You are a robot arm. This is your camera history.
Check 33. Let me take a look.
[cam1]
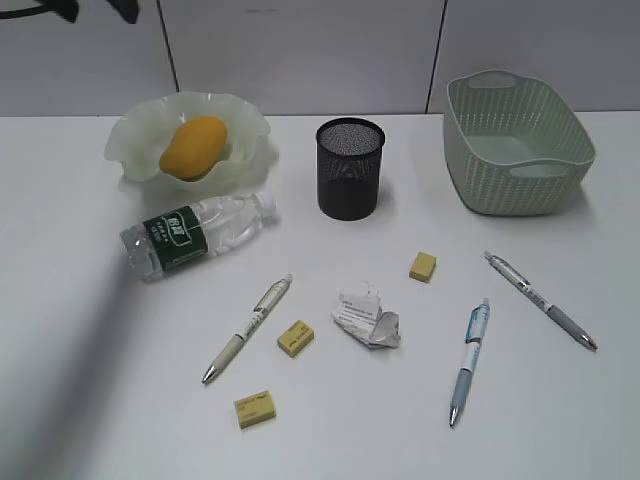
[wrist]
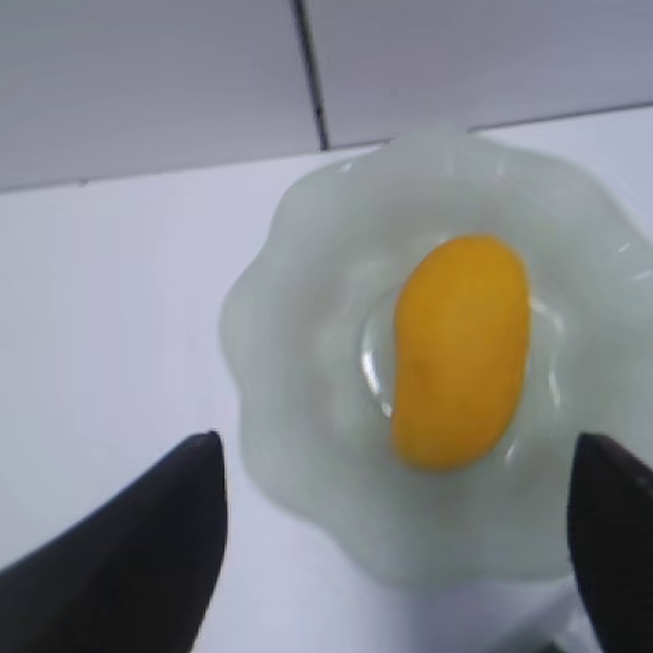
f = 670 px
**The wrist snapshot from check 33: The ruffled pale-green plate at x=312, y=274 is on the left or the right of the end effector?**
left

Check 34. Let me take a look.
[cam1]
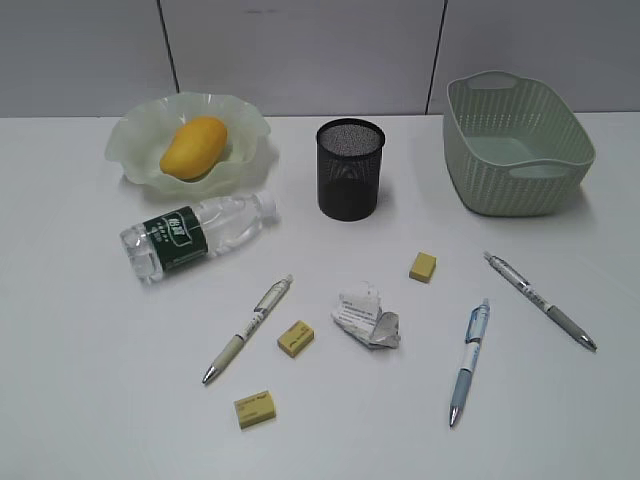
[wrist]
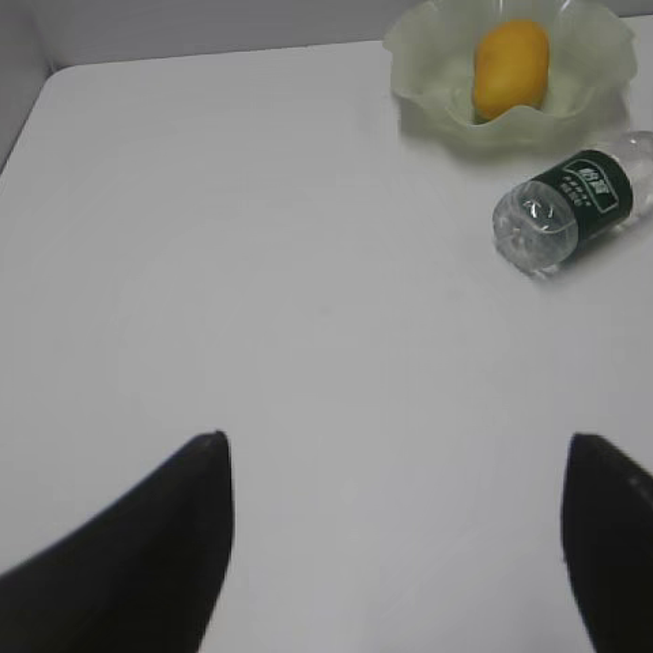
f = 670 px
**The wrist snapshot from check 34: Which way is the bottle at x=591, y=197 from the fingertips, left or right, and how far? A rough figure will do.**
130 millimeters right

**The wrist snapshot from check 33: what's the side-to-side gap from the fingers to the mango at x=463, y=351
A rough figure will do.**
34 millimeters right

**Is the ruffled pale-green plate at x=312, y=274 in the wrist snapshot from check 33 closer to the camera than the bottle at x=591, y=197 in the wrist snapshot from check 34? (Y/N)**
Y

